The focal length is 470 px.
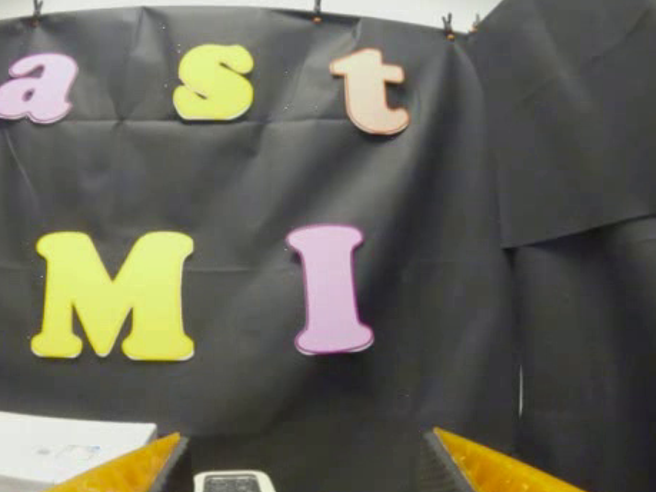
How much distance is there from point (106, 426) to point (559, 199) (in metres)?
0.96

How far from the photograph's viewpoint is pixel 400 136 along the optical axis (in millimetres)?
1084

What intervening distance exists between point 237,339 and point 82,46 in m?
0.96

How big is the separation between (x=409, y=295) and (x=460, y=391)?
0.27 meters

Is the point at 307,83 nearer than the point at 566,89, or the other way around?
the point at 566,89

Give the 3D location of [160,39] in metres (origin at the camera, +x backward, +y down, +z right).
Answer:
(-1.058, -0.638, -0.436)

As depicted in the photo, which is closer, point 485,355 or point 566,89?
point 566,89

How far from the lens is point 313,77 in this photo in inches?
43.44

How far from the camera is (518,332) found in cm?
96.4

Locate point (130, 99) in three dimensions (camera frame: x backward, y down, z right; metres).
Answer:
(-1.000, -0.416, -0.477)

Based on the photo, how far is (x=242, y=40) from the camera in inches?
43.31

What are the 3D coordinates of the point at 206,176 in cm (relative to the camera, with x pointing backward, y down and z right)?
(-99.2, -17.9, -27.1)

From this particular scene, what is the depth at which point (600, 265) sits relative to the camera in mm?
742

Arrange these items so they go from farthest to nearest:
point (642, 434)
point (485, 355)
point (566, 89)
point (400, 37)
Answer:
point (400, 37) > point (485, 355) > point (566, 89) > point (642, 434)

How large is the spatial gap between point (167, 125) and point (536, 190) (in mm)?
852

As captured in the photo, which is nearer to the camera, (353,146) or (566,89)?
(566,89)

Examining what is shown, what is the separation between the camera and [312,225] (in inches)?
39.32

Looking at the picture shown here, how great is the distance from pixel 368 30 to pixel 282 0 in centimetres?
28.8

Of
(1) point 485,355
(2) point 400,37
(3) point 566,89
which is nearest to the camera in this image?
(3) point 566,89

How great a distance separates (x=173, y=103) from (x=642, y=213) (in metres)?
1.03

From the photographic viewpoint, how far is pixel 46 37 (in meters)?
0.96

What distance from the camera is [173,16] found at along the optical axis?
108.5cm

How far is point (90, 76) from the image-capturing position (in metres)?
0.99
